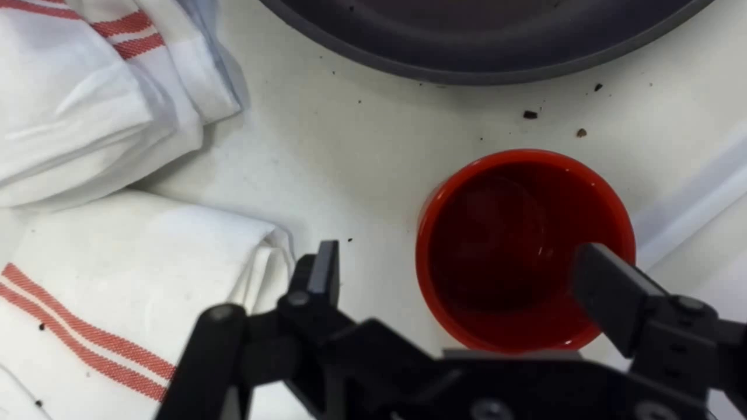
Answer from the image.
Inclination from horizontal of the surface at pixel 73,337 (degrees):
12
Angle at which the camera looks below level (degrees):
85
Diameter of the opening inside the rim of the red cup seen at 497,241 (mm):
82
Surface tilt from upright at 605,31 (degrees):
22
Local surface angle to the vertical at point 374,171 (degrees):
90
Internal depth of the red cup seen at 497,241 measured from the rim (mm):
78
